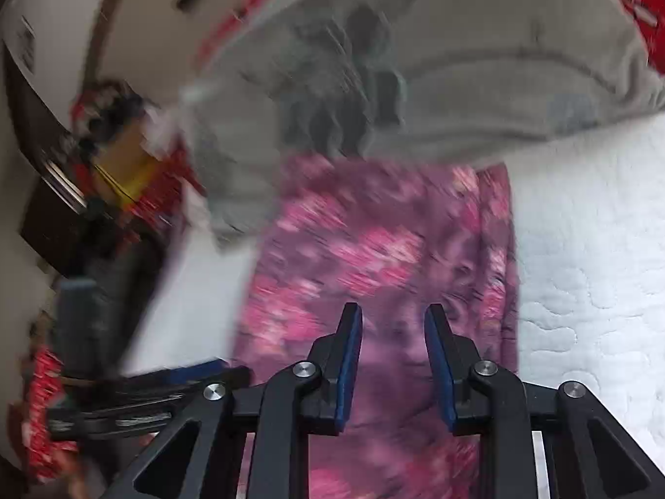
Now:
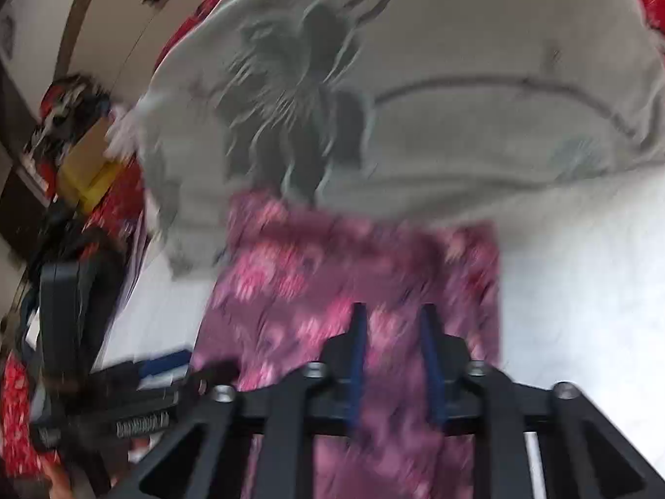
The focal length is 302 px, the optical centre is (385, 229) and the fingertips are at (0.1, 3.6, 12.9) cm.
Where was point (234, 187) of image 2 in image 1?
[288, 153]
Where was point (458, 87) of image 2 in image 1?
[470, 60]
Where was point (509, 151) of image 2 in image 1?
[513, 107]
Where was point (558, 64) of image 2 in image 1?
[543, 35]
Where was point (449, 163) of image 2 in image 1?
[467, 120]
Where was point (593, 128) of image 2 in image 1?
[579, 86]
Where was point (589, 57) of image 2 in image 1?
[569, 29]
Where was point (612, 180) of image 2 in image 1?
[603, 130]
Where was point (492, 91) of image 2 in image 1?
[497, 63]
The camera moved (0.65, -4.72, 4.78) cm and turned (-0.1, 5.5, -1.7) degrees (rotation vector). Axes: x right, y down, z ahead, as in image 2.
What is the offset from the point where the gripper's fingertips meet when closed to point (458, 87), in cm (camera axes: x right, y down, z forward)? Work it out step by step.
Same point in image 1: (470, 60)
Lens distortion: too large to triangulate
Depth by eye ≈ 17.0 cm
Right of the camera ≈ 4.5 cm
Down from the camera ≈ -8.9 cm
From the fingertips = (right, down, depth) − fingertips = (4.5, -8.9, 17.0) − (0.1, 3.6, 12.9) = (4.4, -12.5, 4.1) cm
Between the fingers? no
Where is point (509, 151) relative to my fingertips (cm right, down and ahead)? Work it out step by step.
Same point in image 1: (513, 107)
Lens distortion: too large to triangulate
Depth by eye ≈ 18.5 cm
Right of the camera ≈ 8.3 cm
Down from the camera ≈ -5.2 cm
From the fingertips = (right, down, depth) − fingertips = (8.3, -5.2, 18.5) − (0.1, 3.6, 12.9) = (8.2, -8.8, 5.6) cm
Between the fingers? no
